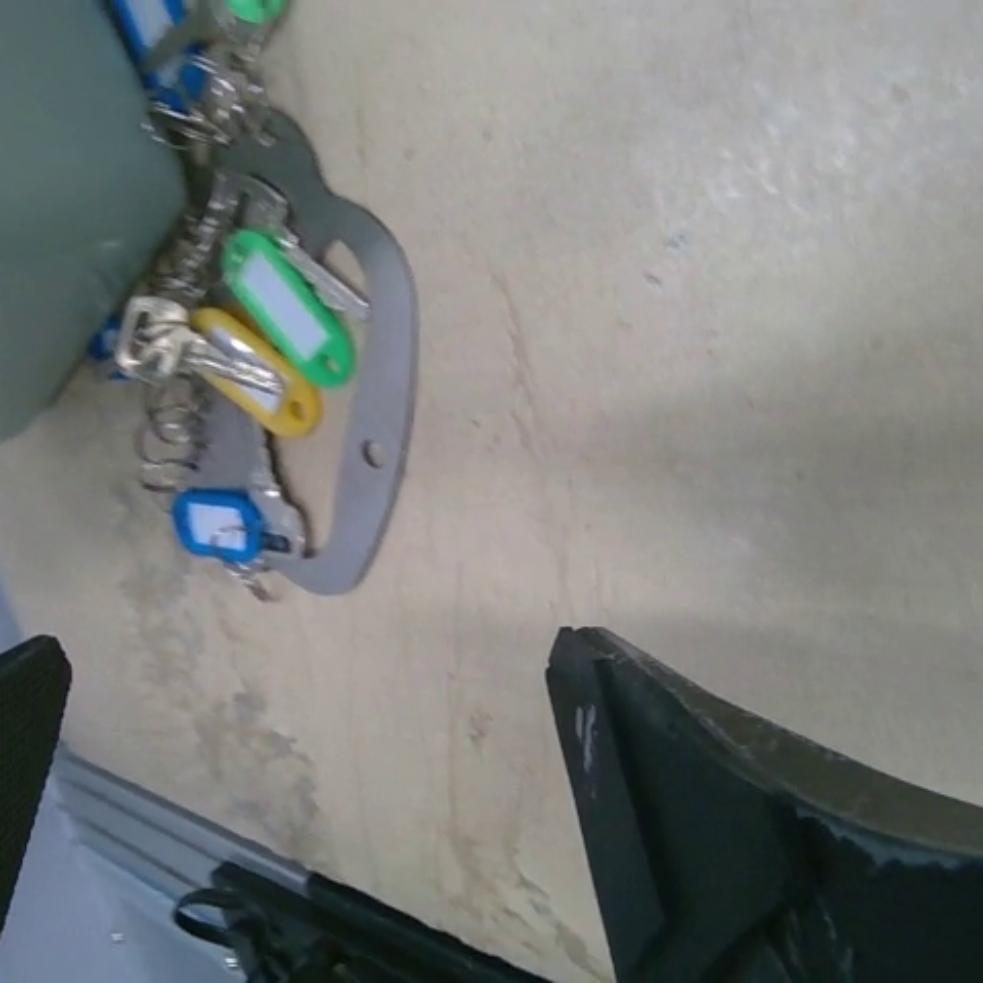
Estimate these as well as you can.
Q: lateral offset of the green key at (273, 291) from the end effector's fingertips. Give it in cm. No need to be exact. 2 to the left
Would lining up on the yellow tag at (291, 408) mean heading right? nope
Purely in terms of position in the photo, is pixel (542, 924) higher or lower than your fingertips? lower
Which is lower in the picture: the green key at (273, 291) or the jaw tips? the jaw tips
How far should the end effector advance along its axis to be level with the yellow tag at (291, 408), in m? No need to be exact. 0.11
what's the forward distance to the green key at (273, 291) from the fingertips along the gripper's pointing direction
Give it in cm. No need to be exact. 12
